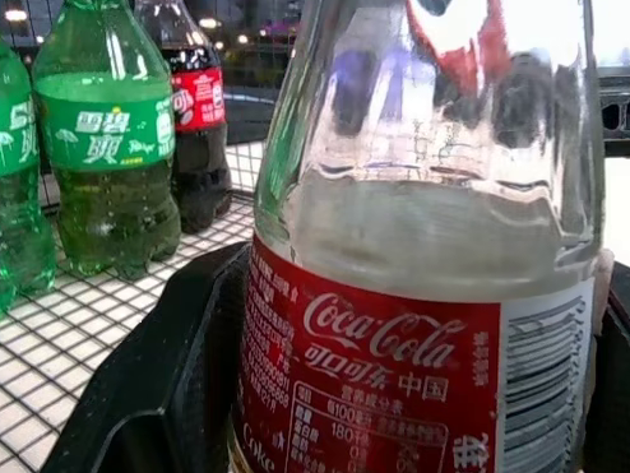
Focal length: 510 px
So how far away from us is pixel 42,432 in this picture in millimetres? 180 millimetres
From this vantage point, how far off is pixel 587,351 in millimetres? 63 millimetres
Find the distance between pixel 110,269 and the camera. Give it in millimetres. 289 millimetres
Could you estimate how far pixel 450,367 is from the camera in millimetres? 56 millimetres
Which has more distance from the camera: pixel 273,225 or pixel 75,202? pixel 75,202
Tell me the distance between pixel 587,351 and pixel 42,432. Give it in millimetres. 182 millimetres
